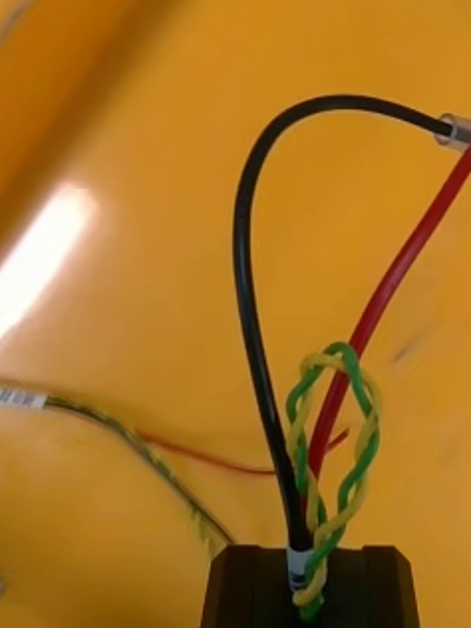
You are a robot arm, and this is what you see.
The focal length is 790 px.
Work out how far pixel column 376, row 156 is from the camera's viewpoint. I need it in cm.
21.7 centimeters.
What distance separates pixel column 376, row 243 from the camera (cm)?
22.6 centimeters.
distance from camera to pixel column 456, row 611 (cm)?
27.0 centimeters.
What's the spatial distance between pixel column 191, row 140 and pixel column 376, row 156 (cm)?
5.3 centimeters.
Does pixel column 223, row 169 sit beyond the 50 centimeters mark from the camera? (Y/N)
N.
What's the z-distance of pixel column 434, row 257 from the camera (cm)?
22.6 centimeters.
